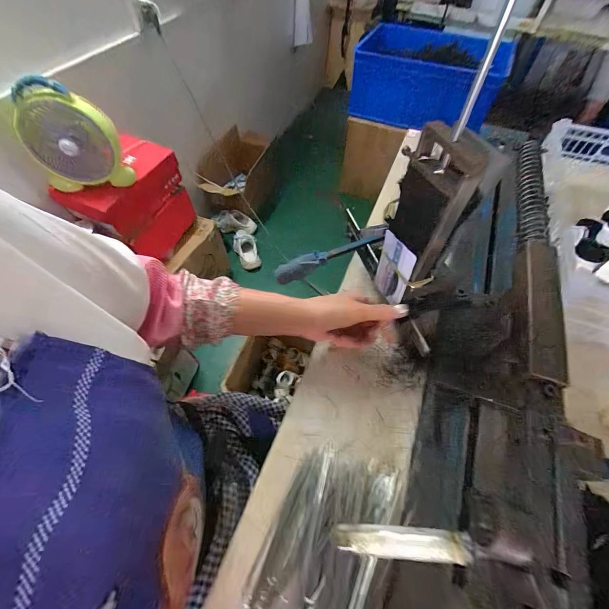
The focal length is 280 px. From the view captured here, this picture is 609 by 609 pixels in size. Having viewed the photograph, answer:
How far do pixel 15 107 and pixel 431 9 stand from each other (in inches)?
52.82

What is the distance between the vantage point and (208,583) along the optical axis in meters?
0.30

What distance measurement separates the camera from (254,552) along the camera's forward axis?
0.990ft

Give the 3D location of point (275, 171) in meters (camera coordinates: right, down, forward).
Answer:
(-0.128, -0.598, 1.274)

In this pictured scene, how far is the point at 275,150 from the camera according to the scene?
4.004ft

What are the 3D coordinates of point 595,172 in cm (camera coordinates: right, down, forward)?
(55.9, -25.3, 54.3)

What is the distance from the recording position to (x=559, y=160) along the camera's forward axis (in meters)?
0.54

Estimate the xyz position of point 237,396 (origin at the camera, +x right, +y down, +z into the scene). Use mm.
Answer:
(-112, 155, 475)

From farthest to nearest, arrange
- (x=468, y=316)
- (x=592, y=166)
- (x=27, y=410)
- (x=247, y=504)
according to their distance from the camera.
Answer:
(x=592, y=166) > (x=468, y=316) > (x=247, y=504) > (x=27, y=410)

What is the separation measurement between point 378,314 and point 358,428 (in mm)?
150

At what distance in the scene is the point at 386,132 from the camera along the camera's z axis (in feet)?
4.01

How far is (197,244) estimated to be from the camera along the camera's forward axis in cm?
112.2

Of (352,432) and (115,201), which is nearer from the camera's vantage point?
(352,432)

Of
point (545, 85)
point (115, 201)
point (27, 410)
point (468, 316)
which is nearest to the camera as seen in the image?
point (27, 410)

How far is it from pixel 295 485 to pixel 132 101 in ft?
5.34

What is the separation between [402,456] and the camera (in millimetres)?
340

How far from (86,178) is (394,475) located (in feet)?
3.44

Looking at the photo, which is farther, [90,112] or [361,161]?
[361,161]

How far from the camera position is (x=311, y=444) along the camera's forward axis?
0.35m

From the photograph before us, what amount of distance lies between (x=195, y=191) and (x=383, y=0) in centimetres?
122.8

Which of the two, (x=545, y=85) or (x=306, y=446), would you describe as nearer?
(x=306, y=446)

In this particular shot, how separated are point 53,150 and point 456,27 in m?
1.47

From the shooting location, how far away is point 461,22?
1.09 metres
